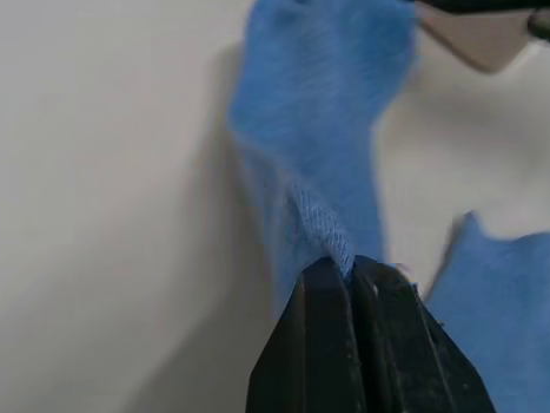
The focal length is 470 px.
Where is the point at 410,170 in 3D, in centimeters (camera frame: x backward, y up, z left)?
(-23.1, 1.8, -6.8)

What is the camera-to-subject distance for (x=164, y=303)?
0.146 meters

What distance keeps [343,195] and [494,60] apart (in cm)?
27.2

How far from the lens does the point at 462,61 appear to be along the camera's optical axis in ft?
1.085

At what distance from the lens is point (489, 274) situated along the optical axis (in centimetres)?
19.9

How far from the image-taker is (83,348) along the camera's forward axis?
130 millimetres

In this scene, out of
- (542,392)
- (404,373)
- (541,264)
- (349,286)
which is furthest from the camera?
(541,264)

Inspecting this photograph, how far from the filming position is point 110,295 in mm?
142

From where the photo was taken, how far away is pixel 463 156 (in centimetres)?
25.6

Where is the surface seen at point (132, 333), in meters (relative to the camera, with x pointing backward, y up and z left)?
(-0.138, -0.037, 0.042)

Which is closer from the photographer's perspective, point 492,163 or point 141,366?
point 141,366

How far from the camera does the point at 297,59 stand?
0.178 m

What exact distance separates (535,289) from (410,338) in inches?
6.74

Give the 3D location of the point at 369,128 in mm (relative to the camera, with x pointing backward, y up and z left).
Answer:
(-168, 28, -34)

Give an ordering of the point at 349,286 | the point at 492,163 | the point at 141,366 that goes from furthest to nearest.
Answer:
the point at 492,163 > the point at 141,366 > the point at 349,286

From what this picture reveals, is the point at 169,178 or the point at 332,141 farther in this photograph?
the point at 169,178

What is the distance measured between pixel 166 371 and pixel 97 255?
43 millimetres

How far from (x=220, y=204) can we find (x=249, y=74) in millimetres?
51

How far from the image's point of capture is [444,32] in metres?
0.335

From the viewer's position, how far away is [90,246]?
15.0cm

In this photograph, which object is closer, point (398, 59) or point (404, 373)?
point (404, 373)

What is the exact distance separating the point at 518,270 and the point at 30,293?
7.69 inches

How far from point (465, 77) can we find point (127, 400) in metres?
0.294
